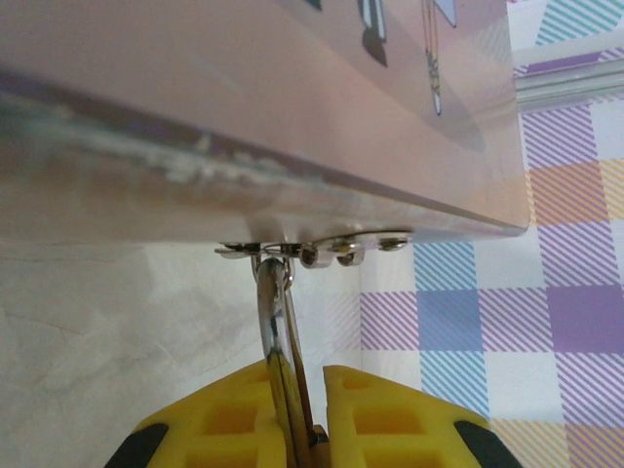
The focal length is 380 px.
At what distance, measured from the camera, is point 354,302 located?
505 mm

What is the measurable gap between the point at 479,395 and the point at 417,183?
555 millimetres

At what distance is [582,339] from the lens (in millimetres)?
502

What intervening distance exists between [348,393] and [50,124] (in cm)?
6.4

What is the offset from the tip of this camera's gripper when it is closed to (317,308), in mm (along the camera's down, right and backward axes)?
(35, 10, -273)

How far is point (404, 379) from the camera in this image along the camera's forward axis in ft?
1.85

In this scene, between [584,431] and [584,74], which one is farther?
[584,74]

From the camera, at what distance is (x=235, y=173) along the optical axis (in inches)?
1.71

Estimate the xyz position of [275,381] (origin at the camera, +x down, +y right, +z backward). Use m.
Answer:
(0.026, -0.005, -0.067)

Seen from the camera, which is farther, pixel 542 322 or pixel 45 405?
pixel 542 322

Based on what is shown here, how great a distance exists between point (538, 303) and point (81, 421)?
0.57 metres

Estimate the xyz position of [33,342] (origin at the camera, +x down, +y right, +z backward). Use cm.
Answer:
(3.2, -8.1, -11.3)

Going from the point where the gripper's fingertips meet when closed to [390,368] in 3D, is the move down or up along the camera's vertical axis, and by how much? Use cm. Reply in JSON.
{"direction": "down", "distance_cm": 16.5}

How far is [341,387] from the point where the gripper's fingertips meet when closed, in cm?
2.0

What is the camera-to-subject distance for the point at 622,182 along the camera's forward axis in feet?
1.72

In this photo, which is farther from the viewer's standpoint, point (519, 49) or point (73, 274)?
point (519, 49)

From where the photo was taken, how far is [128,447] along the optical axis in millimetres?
56

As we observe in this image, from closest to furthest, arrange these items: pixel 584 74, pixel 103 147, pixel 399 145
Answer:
pixel 103 147 < pixel 399 145 < pixel 584 74

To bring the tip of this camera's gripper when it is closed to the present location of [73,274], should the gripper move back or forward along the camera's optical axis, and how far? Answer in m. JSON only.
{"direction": "forward", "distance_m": 0.034}

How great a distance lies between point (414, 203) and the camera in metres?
0.07

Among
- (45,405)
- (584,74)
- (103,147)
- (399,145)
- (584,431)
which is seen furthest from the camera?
(584,74)

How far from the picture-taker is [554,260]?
0.53m

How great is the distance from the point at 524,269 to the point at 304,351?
1.258ft

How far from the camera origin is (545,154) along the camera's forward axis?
0.56m

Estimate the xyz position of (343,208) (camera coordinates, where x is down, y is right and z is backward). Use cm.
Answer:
(-0.4, 0.6, -6.2)

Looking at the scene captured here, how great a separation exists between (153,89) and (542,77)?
2.191 ft

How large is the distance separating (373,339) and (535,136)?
0.39 meters
